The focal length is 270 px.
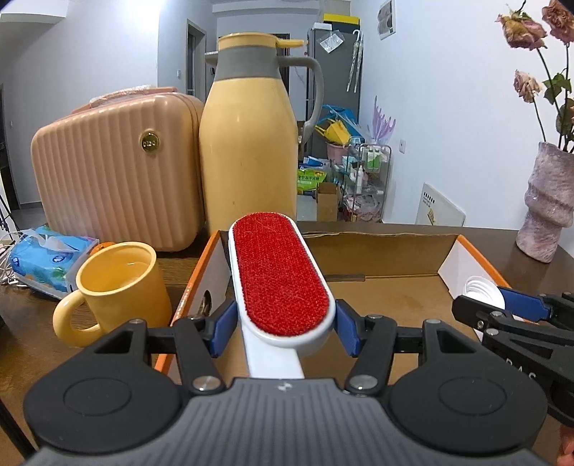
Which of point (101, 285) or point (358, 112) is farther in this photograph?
point (358, 112)

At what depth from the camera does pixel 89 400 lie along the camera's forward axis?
42mm

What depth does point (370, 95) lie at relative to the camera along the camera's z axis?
2169 millimetres

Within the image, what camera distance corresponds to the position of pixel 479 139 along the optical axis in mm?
835

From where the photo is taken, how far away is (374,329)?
9.5 centimetres

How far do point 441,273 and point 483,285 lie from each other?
201 millimetres

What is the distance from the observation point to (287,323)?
125 mm

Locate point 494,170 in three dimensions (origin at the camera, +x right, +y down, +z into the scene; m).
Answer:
(0.791, -0.262, 0.764)

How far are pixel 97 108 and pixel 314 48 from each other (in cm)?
274.1

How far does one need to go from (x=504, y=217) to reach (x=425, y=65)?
1.000m

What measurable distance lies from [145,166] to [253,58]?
0.643ft

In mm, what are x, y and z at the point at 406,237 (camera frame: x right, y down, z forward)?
(156, -2, 324)

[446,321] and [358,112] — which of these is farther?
[358,112]

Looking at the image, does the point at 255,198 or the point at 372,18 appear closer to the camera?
the point at 255,198

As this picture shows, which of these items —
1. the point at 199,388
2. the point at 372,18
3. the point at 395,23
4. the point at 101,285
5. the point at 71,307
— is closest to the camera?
the point at 199,388

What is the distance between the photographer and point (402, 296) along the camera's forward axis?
0.319 meters

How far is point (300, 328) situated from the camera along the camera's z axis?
12.2 centimetres

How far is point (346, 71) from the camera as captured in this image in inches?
93.73

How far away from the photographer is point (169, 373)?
0.153 metres

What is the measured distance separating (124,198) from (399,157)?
69.15 inches

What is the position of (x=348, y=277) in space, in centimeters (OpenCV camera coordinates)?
(8.2, 5.1, 34.7)

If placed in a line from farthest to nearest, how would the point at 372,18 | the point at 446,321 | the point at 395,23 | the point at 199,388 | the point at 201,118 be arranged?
1. the point at 372,18
2. the point at 395,23
3. the point at 201,118
4. the point at 446,321
5. the point at 199,388

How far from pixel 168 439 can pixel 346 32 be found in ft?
10.500
